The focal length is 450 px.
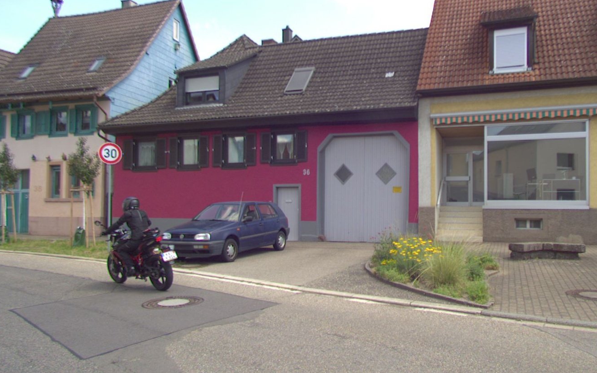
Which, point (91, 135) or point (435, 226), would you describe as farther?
point (91, 135)

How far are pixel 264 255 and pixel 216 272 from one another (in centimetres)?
311

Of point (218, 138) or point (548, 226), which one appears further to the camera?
point (218, 138)

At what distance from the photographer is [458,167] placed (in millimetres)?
17730

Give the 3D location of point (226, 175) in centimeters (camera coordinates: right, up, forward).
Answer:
(-269, 38, 1751)

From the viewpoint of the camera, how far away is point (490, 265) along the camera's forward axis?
7.55 metres

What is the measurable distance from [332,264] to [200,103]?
429 inches

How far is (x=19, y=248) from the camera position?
15.6m

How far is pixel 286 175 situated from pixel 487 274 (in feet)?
32.3

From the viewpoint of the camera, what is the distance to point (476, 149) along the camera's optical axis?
51.7ft

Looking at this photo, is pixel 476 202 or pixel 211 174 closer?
pixel 476 202

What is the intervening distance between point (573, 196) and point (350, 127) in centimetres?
731

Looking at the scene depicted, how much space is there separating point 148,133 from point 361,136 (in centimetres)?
866

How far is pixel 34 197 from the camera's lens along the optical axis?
70.8 feet

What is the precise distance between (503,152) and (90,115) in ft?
57.3

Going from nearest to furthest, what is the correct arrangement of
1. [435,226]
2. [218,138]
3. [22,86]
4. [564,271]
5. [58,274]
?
[564,271], [58,274], [435,226], [218,138], [22,86]

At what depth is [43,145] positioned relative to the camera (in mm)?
21817

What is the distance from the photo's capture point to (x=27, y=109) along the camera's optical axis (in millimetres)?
22321

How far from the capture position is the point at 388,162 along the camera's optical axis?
1513 centimetres

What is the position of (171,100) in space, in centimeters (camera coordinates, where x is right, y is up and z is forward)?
(-535, 357, 2000)

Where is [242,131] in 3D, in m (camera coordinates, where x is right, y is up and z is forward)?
(-2.03, 2.02, 17.27)

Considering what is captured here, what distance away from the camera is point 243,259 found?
1148cm

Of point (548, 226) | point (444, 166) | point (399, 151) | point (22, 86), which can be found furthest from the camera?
point (22, 86)
